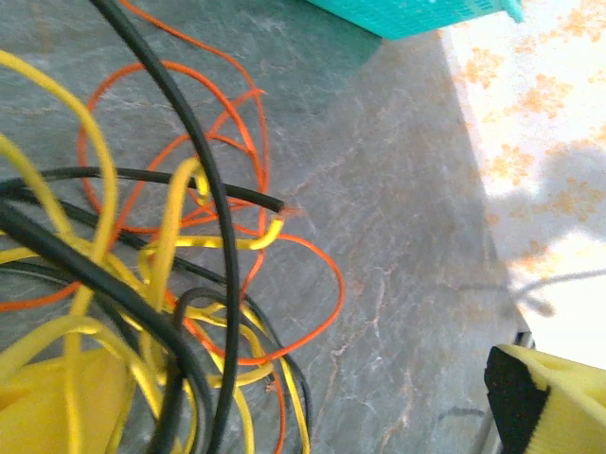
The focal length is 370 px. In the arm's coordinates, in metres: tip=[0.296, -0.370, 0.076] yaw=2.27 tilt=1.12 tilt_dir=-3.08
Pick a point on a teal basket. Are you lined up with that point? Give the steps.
Teal basket: at (392, 19)
Where the gripper would land, going straight down: (173, 366)
Gap right in the picture ≈ 0.136 m
Gap up in the picture ≈ 0.255 m
Picture right, in the arm's axes = (cos(yaw), sin(yaw)) = (cos(2.27), sin(2.27)) = (-0.644, 0.765)
Picture up, in the arm's axes = (-sin(yaw), cos(yaw)) = (-0.765, -0.644)
Move = gap right × picture right + gap up × picture up = 0.136 × (-0.644, 0.765) + 0.255 × (-0.765, -0.644) = (-0.283, -0.060) m
Target = tip + move = (0.296, -0.370) + (-0.283, -0.060) = (0.013, -0.430) m
Distance to move = √((-0.283)² + (-0.060)²) = 0.289 m
Lined up (within 0.02 m)? 0.289 ≥ 0.02, so no
